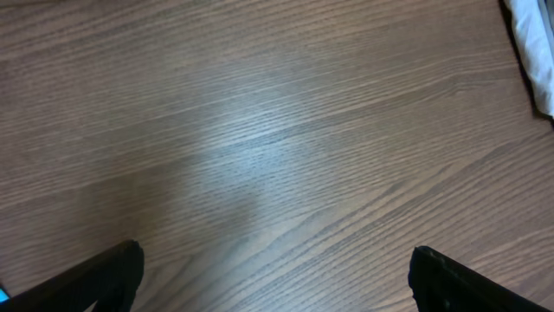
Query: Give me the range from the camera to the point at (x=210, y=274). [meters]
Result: approx. 0.270 m
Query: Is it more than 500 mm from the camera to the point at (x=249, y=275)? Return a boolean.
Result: false
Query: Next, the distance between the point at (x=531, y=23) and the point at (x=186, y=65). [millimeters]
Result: approx. 421 mm
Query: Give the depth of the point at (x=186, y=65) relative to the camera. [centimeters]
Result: approx. 27.3 cm
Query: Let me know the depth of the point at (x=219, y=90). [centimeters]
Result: approx. 27.9 cm
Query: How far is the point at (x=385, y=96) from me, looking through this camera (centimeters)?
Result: approx. 32.2 cm
